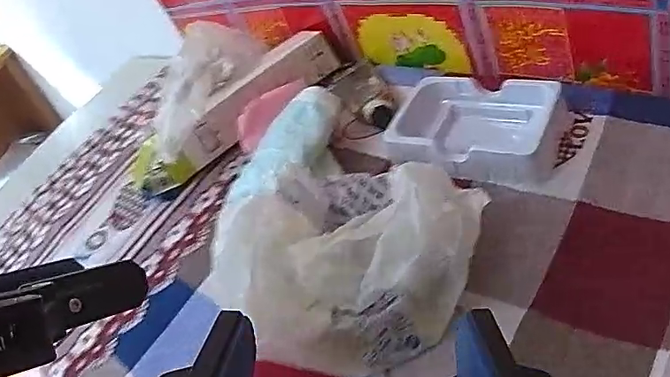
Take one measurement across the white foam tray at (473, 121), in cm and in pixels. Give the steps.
True size ≈ 11.9 cm
Opposite edges: (389, 127), (561, 135)
Size in pixels = √((561 - 389)² + (135 - 127)²) = 172 px
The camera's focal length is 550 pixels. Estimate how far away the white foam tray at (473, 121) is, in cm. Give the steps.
Distance = focal length × true size / size in pixels = 550 × 11.9 / 172 = 38.1 cm
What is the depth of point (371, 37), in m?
0.49
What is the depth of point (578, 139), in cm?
34.2
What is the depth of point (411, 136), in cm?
38.4
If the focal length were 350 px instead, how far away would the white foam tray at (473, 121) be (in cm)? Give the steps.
Distance = focal length × true size / size in pixels = 350 × 11.9 / 172 = 24.2 cm
